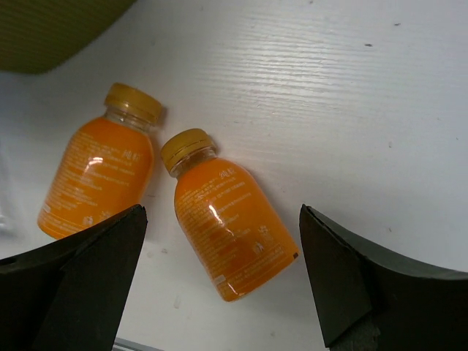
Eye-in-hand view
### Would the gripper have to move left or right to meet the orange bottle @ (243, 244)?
right

